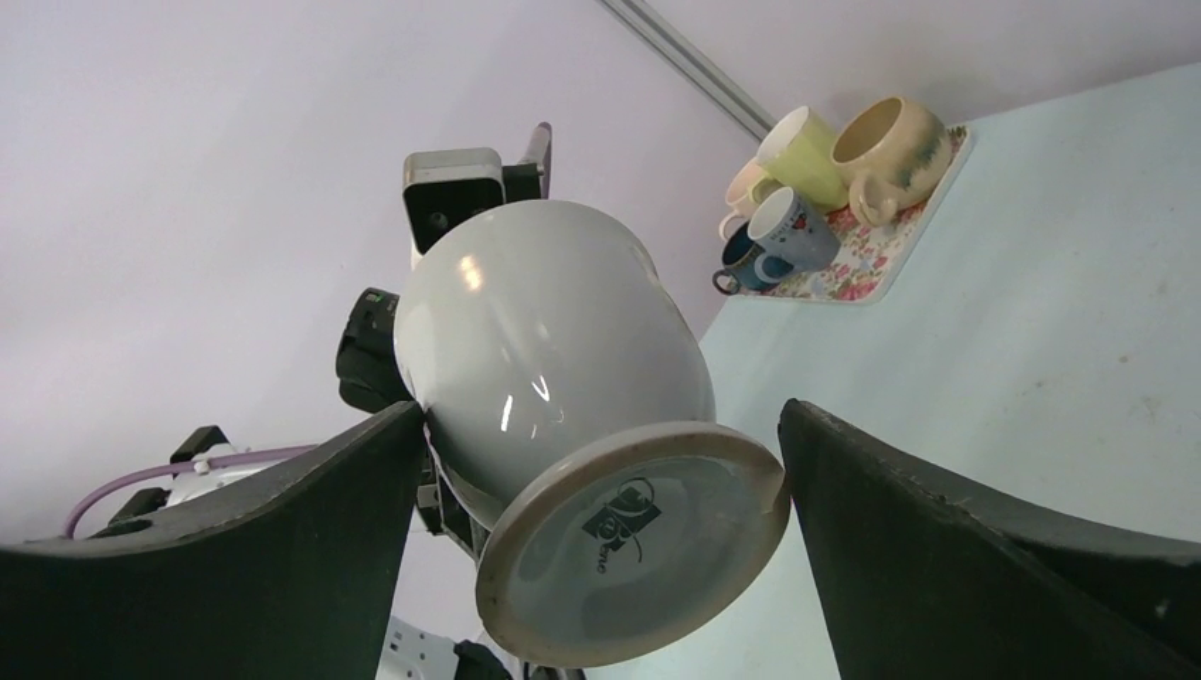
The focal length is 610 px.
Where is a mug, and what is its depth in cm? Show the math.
Location: (890, 155)
Edges: (848, 185), (943, 123)
Apparent span = sqrt((943 - 848)^2 + (185 - 123)^2) = 113 px
Actual span: about 10.5 cm
Depth = focal length * actual span / apparent span = 610 * 10.5 / 113 = 56.7 cm
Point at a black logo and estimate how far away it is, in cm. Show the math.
Location: (632, 510)
Edges: (591, 535), (661, 512)
Apparent span = sqrt((661 - 591)^2 + (535 - 512)^2) = 74 px
Actual span: about 1.5 cm
Depth = focal length * actual span / apparent span = 610 * 1.5 / 74 = 12.4 cm
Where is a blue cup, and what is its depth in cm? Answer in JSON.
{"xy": [752, 269], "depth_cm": 73.3}
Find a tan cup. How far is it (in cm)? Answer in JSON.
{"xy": [752, 184], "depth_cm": 73.6}
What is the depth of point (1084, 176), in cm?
46.4
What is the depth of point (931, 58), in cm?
60.1
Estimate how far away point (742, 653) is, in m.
0.48
